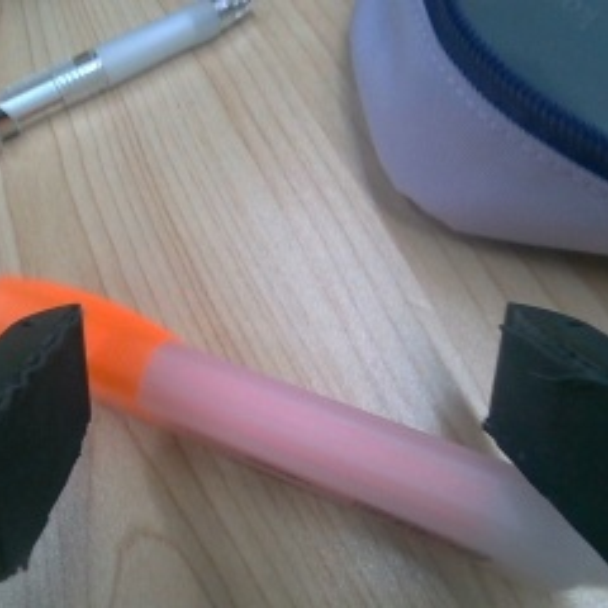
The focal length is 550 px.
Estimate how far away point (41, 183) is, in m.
0.151
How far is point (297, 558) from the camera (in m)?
0.103
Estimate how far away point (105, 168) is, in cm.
15.1
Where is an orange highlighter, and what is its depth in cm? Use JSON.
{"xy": [383, 464], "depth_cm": 8.3}
